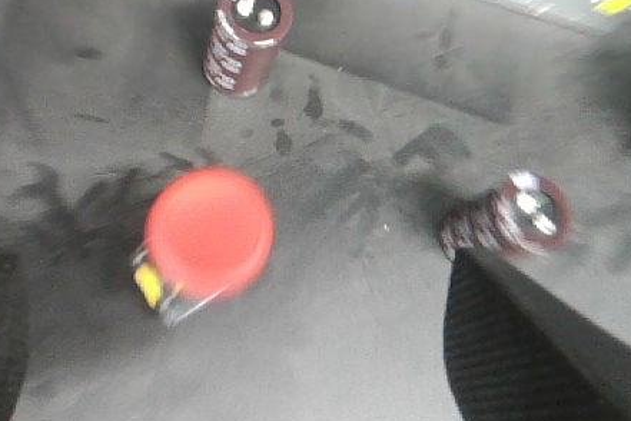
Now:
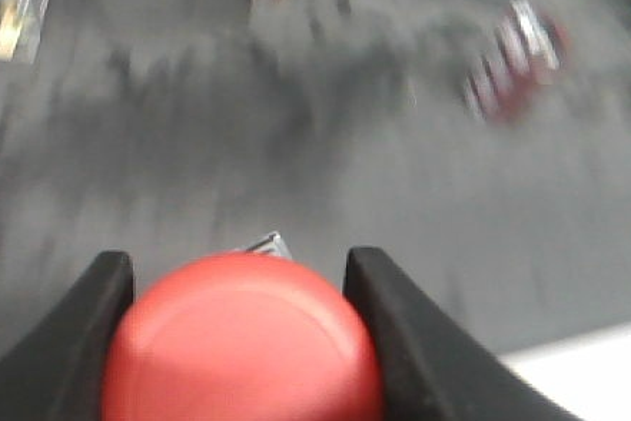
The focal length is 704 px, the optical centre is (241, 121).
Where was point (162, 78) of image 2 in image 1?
[95, 209]
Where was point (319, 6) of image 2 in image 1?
[288, 112]
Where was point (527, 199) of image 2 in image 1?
hidden
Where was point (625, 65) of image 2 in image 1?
[622, 203]
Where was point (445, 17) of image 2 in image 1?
[430, 133]
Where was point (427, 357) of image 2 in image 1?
on the gripper
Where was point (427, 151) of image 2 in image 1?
[396, 314]
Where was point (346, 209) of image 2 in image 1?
[301, 393]
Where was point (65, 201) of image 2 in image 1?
out of view
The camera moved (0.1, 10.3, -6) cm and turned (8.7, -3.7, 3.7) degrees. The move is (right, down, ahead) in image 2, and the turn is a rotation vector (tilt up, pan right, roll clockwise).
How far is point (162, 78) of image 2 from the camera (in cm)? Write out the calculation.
Same point in image 1: (95, 209)
Lens distortion: small
Without the rotation = (95, 209) rotated by (-8.7, 3.7, -3.7) degrees = (148, 327)
Shift in y = 327 - 78 = 249 px
Pixels from centre = 327 - 121 = 206 px
Depth = (focal length * move down - pixels from centre * move ahead) / shift = (704 * 10.3 - 206 * (-6)) / 249 = (7251.2 - (-1236)) / 249 = 8487.2 / 249 = 34.1 cm
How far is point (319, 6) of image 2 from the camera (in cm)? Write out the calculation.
Same point in image 1: (288, 112)
Lens distortion: small
Without the rotation = (288, 112) rotated by (-8.7, 3.7, -3.7) degrees = (337, 215)
Shift in y = 215 - 6 = 209 px
Pixels from centre = 215 - 121 = 94 px
Depth = (focal length * move down - pixels from centre * move ahead) / shift = (704 * 10.3 - 94 * (-6)) / 209 = (7251.2 - (-564)) / 209 = 7815.2 / 209 = 37.4 cm
